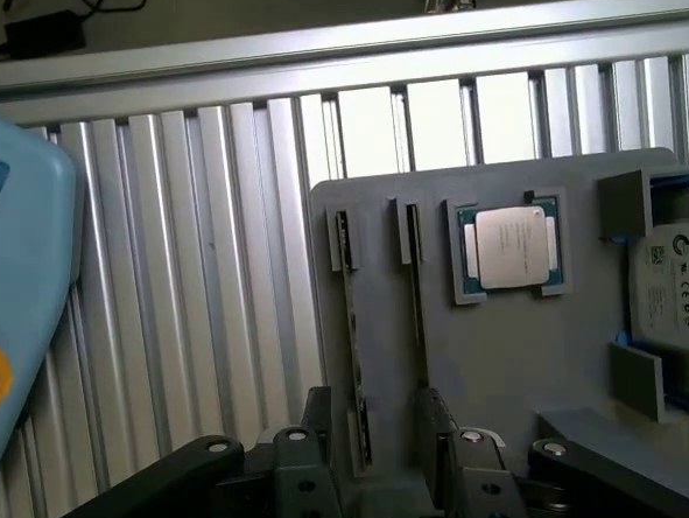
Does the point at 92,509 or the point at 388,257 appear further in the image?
the point at 388,257

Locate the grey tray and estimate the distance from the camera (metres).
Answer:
(547, 371), 0.261 metres

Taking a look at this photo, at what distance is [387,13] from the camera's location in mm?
1089

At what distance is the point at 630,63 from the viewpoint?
0.267 meters

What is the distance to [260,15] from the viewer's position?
3.580 ft

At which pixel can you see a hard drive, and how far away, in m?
[669, 278], 0.223 m

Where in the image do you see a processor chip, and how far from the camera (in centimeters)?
(511, 247), 24.5 centimeters

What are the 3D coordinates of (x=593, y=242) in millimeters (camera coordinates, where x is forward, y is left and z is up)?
(260, -140, 9)

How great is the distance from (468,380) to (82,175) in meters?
0.242

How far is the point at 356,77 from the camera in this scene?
0.870 ft

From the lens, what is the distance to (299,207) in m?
0.267

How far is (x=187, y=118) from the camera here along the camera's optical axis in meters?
0.269

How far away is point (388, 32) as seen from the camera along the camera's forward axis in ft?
0.864

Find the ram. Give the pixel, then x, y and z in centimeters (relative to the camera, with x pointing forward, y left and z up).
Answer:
[357, 336], at (26.0, -0.7, -4.4)

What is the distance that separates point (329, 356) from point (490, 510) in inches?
7.63

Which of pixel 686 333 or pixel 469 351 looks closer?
pixel 686 333

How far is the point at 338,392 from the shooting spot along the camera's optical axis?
265 mm

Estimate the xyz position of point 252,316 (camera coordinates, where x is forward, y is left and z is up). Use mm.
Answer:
(268, 54, -34)

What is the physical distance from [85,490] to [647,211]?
344 millimetres

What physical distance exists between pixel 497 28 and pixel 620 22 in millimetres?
73

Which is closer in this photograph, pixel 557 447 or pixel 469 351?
pixel 557 447
